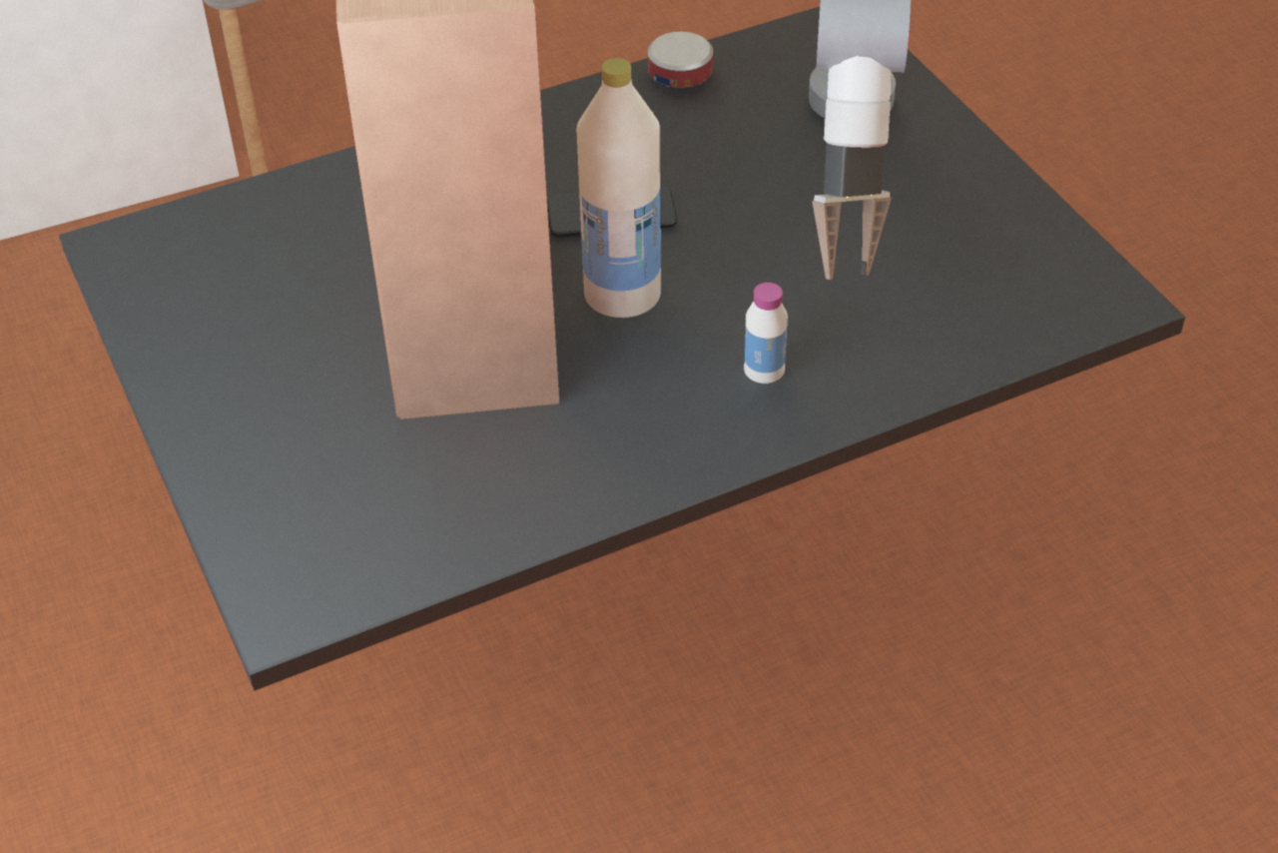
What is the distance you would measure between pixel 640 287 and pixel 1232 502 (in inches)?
50.72

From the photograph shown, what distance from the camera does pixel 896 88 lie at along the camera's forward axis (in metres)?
2.44

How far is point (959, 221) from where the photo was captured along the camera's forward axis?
2.25 m

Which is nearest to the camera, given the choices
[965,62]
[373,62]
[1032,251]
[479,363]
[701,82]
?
[373,62]

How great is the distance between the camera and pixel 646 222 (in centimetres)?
205.2

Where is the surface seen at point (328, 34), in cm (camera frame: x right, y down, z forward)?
(-64.0, -80.9, 388.9)

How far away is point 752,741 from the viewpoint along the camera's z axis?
2660 millimetres

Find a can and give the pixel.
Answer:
[680,60]

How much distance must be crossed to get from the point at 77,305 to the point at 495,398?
155.1 centimetres

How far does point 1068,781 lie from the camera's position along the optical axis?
2606mm

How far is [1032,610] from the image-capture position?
9.238ft

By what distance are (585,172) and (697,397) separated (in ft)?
0.89

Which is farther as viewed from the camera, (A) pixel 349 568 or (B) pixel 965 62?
(B) pixel 965 62

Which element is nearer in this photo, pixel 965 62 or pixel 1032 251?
pixel 1032 251

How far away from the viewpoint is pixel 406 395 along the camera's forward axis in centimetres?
200.6

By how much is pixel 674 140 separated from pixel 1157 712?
3.553 feet

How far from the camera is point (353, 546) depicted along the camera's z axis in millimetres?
1906

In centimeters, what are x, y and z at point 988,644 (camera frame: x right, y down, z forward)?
(51.5, 32.1, 277.3)
